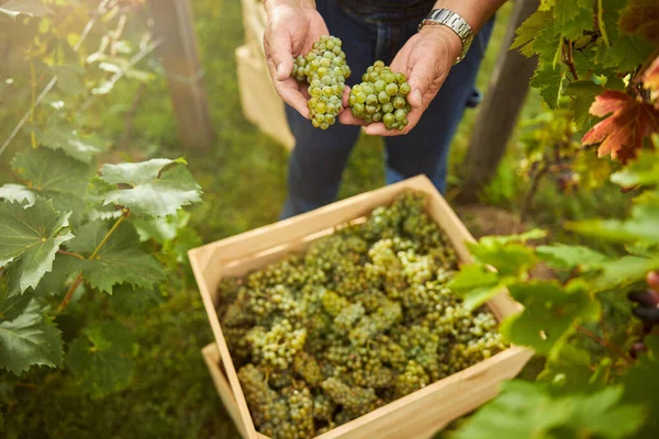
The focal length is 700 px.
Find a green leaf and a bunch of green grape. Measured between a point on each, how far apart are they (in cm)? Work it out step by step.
Green leaf: at (152, 187), depth ≈ 87.3 cm
Bunch of green grape: at (323, 79), depth ≈ 89.8 cm
Offset across the image ≈ 25.6 cm
Depth offset = 89.8 − 87.3 = 2.5 cm
Straight-line distance = √(offset across the image² + depth offset²) = √(25.6² + 2.5²) = 25.7 cm
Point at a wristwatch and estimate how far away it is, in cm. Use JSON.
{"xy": [453, 25], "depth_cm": 93.3}
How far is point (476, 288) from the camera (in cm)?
62.2
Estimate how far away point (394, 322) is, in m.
0.981
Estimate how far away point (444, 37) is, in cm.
93.1
